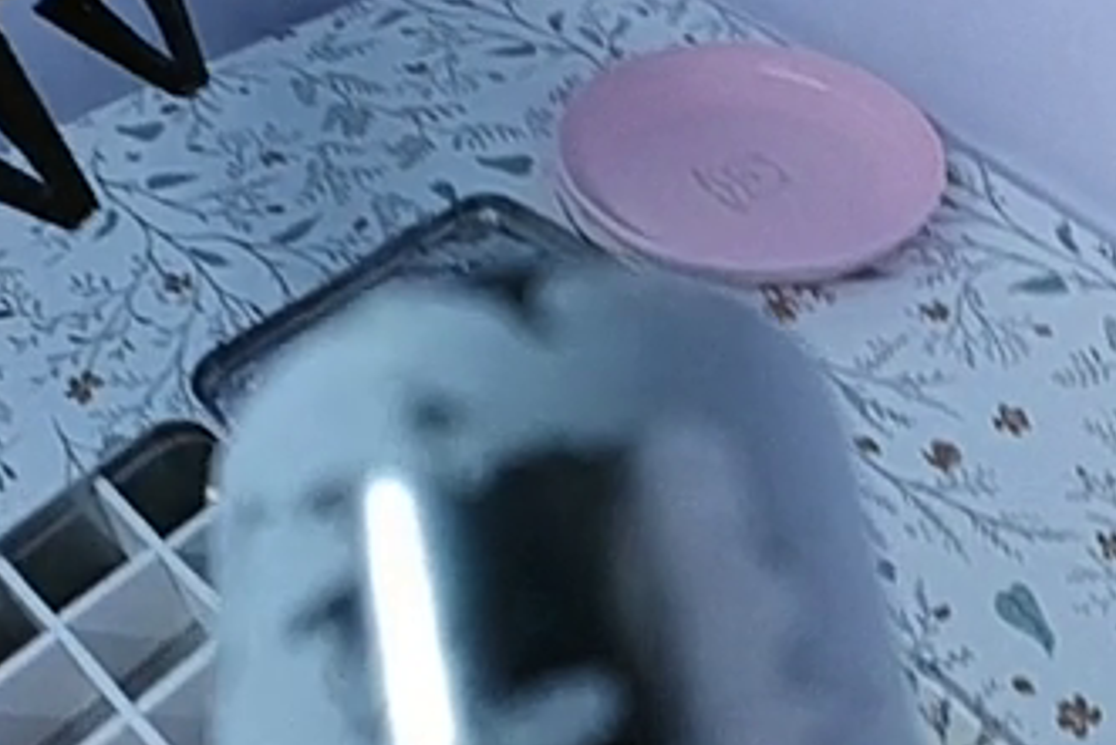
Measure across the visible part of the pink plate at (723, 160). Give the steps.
True span ~ 19.6 cm
Edges: (561, 163), (945, 163)
Apparent span = 945 - 561 = 384 px
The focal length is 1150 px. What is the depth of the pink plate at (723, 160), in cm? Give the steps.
Depth = focal length * true span / apparent span = 1150 * 19.6 / 384 = 58.7 cm
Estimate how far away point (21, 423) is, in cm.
48.0
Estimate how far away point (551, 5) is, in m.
0.734
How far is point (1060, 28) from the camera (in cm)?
54.5
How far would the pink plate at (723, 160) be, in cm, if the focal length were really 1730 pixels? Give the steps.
Depth = focal length * true span / apparent span = 1730 * 19.6 / 384 = 88.3 cm
